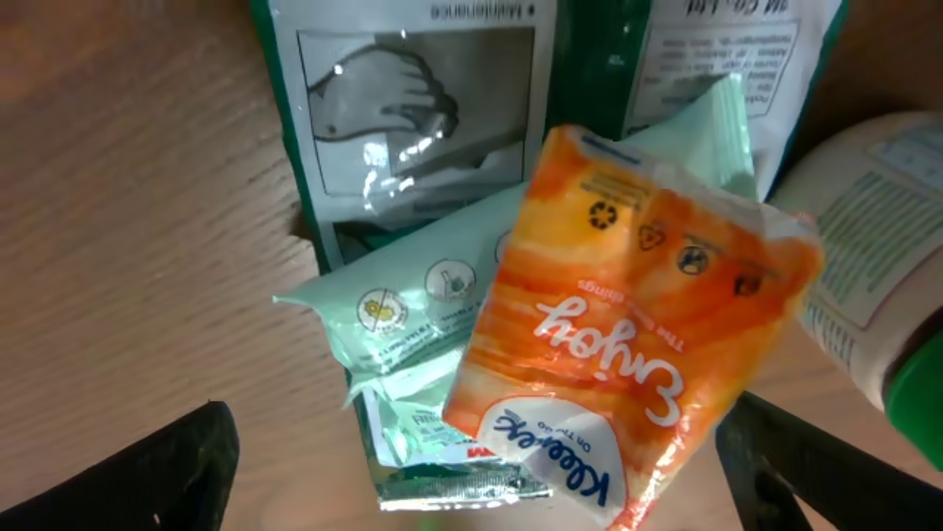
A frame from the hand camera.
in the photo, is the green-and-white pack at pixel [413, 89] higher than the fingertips Yes.
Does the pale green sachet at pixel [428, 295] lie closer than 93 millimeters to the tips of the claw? yes
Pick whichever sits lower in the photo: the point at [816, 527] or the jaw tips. In the photo, the point at [816, 527] appears lower than the jaw tips.
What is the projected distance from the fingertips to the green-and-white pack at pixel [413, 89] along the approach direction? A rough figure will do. Roughly 4 centimeters ahead of the tips.
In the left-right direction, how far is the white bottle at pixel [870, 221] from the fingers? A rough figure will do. Looks like 10 centimeters right.
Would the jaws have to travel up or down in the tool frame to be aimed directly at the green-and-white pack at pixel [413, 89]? The gripper should go up.
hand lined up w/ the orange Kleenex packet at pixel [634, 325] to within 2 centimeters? no
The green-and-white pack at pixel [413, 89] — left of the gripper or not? yes
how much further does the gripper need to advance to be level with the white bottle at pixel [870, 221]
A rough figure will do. Roughly 4 centimeters.
